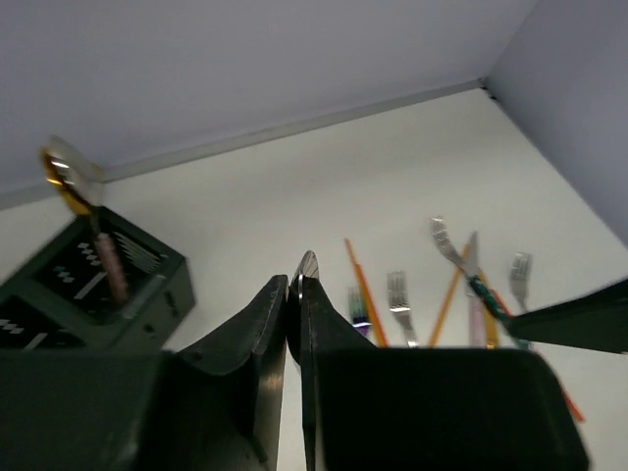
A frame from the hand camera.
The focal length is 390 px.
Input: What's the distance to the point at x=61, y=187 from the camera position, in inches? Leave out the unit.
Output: 12.0
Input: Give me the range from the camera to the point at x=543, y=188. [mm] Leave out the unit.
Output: 654
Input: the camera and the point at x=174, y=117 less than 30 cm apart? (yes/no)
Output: no
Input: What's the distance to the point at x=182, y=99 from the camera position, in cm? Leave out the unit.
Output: 49.6
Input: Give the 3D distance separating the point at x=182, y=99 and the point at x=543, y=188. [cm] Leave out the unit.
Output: 59.6
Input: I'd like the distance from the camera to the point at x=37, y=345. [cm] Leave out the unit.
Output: 33.8
